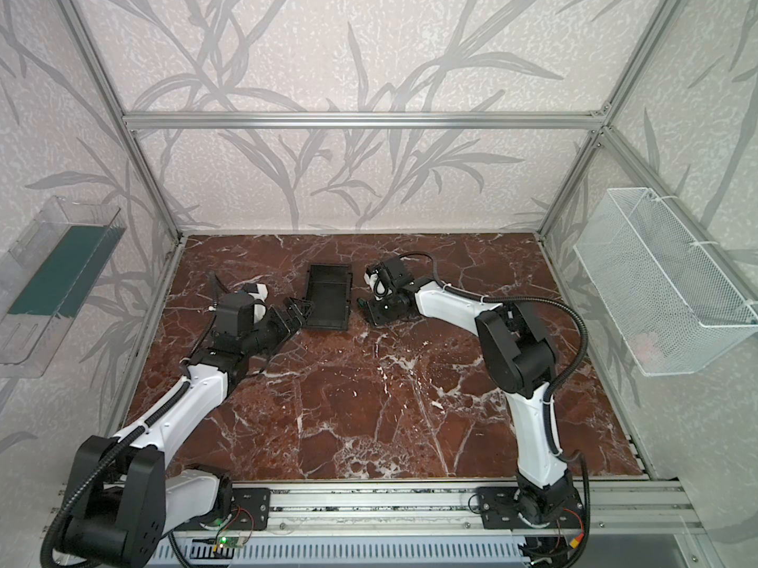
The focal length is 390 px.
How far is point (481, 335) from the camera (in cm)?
58.8
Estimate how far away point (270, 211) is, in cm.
121.8
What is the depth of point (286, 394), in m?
0.903
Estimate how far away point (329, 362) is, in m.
0.958
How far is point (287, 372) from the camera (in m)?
0.938
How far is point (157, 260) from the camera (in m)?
1.189
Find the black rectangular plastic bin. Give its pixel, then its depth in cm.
(311, 312), 80.4 cm
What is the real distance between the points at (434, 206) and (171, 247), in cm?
85.9
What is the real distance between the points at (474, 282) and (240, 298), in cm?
70.7
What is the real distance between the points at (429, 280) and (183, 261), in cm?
76.4
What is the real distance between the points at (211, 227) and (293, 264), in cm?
32.7
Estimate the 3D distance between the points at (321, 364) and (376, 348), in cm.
14.6
